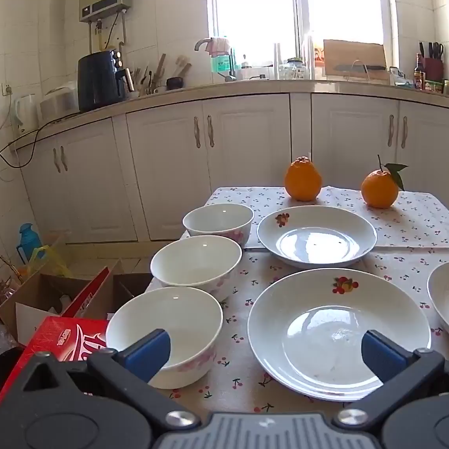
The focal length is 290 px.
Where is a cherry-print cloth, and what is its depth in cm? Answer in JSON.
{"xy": [419, 235], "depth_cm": 48.6}
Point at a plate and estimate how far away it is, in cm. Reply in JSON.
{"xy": [308, 237], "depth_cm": 47.6}
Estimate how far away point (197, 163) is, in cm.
124.3
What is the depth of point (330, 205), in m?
0.604
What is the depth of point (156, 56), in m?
1.336
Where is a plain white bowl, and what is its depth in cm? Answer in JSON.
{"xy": [203, 217], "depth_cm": 46.6}
